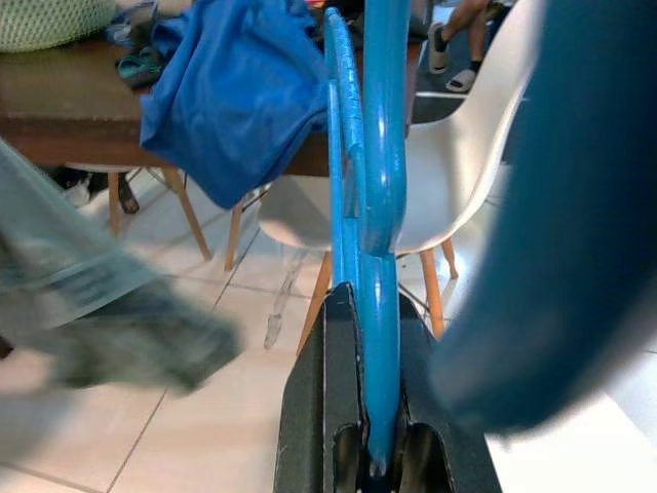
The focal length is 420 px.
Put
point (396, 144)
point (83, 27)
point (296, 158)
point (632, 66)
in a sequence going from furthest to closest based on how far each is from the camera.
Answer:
point (83, 27) → point (296, 158) → point (396, 144) → point (632, 66)

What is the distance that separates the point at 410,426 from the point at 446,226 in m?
0.690

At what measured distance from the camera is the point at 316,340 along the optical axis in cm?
8.0

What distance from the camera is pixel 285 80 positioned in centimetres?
47.7

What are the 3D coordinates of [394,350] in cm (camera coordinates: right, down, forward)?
(1.1, 1.8, 6.9)

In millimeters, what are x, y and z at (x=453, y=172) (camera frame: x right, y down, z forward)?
(241, -134, 806)

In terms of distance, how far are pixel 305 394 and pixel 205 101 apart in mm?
450

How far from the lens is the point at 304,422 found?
0.216ft

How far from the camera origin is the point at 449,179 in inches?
31.50

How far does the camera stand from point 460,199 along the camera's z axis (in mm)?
747

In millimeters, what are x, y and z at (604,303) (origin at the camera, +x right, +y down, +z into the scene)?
(33, 7, 50)

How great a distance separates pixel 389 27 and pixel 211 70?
1.503 feet

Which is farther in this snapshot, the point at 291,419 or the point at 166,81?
the point at 166,81

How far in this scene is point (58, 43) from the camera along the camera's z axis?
74.3 centimetres

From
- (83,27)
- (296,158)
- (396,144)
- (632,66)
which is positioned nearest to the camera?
(632,66)

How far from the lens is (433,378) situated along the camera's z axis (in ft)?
0.244

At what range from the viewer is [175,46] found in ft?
1.772

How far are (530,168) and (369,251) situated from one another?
0.088 feet

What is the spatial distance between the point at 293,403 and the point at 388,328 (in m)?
0.021

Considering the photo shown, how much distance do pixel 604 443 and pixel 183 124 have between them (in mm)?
1006

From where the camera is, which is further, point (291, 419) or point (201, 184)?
point (201, 184)

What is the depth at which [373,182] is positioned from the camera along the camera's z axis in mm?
63
